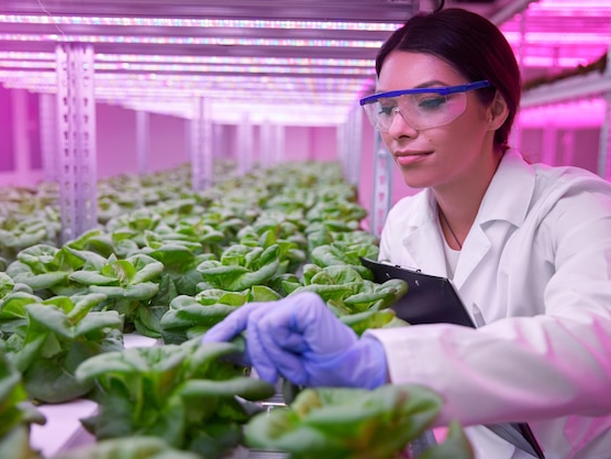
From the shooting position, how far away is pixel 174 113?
11153mm

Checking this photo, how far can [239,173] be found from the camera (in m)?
10.7

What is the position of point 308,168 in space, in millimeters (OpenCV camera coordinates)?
(48, -1051, 11617)

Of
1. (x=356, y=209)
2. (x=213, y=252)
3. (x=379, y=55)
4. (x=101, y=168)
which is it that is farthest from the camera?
(x=101, y=168)

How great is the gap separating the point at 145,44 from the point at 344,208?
5.61ft

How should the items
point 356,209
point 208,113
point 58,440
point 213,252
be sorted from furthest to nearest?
1. point 208,113
2. point 356,209
3. point 213,252
4. point 58,440

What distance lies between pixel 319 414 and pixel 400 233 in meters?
1.57

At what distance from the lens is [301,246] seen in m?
3.00

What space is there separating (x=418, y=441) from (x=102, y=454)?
94cm

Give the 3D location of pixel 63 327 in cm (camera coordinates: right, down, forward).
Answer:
(-49, 20, 136)

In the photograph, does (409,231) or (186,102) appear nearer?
(409,231)

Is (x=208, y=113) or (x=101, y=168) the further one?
(x=101, y=168)

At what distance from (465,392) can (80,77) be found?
8.20ft

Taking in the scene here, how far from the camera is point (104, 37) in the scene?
276cm

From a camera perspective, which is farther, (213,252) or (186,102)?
(186,102)

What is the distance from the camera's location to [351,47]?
9.29ft

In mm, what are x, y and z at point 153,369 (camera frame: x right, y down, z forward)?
(-268, 246, 1175)

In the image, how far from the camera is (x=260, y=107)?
9108mm

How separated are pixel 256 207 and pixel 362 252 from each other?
7.33 feet

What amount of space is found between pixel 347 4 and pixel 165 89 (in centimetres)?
374

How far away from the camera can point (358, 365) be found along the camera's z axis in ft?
4.09

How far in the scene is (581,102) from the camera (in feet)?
26.6

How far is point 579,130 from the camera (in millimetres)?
16746
